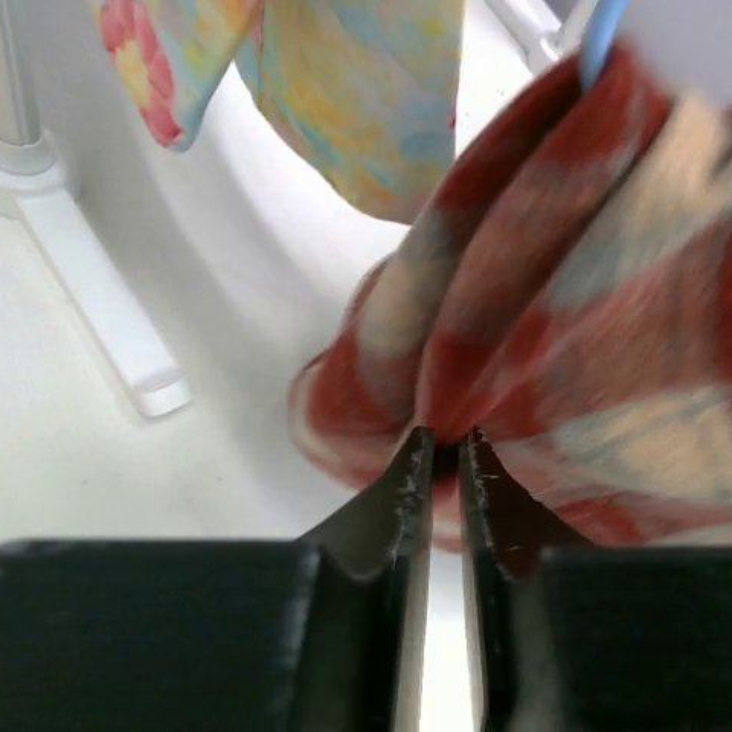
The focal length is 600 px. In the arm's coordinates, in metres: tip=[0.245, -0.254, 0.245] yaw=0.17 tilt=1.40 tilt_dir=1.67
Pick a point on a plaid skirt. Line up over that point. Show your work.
Plaid skirt: at (691, 307)
Where the gripper would land: (441, 435)
Offset right in the image ≈ 0.043 m
Offset up in the image ≈ 0.020 m
Image right, in the arm's axes = (cos(yaw), sin(yaw)) = (cos(0.17), sin(0.17)) = (0.986, 0.169)
Image up, in the arm's axes = (-sin(yaw), cos(yaw)) = (-0.169, 0.986)
Move = offset right × image right + offset up × image up = 0.043 × (0.986, 0.169) + 0.020 × (-0.169, 0.986) = (0.039, 0.027) m
New position = tip + move = (0.245, -0.254) + (0.039, 0.027) = (0.284, -0.227) m
Length of the move = √(0.039² + 0.027²) = 0.047 m
Lined up already (within 0.02 m)? 0.047 ≥ 0.02, so no
